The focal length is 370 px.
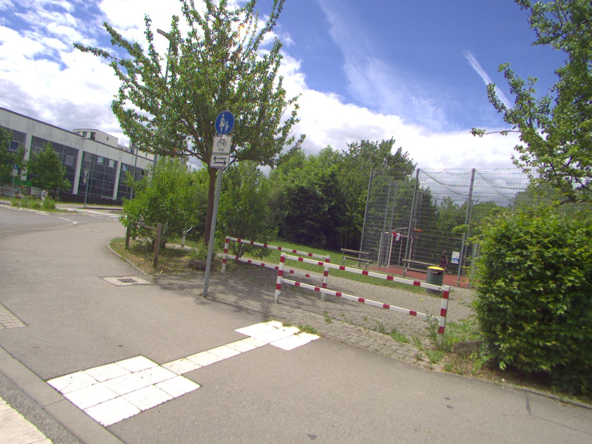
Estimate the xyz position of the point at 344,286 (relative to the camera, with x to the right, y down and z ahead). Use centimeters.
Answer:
(134, 172, 1009)

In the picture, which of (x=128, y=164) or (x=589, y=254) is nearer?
(x=589, y=254)

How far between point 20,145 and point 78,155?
860 cm

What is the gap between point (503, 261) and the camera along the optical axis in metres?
4.51

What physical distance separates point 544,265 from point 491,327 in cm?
93

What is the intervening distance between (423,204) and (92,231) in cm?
2079

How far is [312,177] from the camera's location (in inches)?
1186

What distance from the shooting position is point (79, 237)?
1183 cm

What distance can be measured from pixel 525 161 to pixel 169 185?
29.8 ft

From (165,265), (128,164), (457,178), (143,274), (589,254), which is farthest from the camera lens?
(128,164)

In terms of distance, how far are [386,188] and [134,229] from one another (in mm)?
20638

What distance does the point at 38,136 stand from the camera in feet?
154

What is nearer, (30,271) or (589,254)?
(589,254)

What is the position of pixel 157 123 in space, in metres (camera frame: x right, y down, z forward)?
(-3.18, -2.18, 8.36)

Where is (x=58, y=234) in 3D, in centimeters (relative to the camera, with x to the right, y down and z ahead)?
(-794, 40, 1199)

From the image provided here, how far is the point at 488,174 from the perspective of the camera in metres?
16.4

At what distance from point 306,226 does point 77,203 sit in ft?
87.1

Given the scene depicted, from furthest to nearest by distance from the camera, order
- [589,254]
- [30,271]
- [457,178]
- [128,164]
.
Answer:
[128,164], [457,178], [30,271], [589,254]

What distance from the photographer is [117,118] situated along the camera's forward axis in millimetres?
7950

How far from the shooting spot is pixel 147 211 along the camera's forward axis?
9932 millimetres

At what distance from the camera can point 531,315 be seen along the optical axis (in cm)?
421

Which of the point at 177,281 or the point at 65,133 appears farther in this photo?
the point at 65,133

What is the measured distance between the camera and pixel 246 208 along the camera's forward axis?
1058 centimetres
